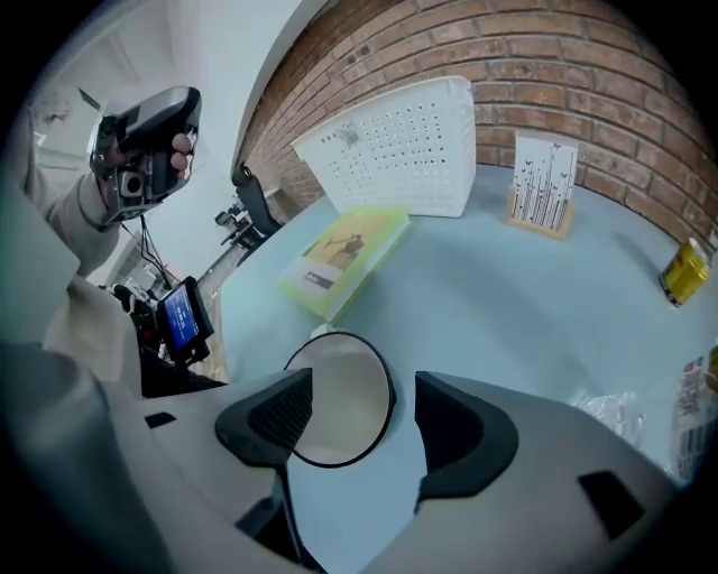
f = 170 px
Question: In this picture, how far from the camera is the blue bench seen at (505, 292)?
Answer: Around 16.7 cm

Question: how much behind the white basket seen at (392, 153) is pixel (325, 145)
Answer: Around 4.1 cm

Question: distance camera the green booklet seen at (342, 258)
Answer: Around 26.5 cm

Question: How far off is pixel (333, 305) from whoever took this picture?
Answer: Around 22.1 cm

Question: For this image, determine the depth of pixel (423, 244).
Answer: Around 26.2 cm

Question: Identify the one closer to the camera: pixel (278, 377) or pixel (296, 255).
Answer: Pixel (278, 377)

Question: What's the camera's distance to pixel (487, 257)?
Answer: Around 20.4 cm

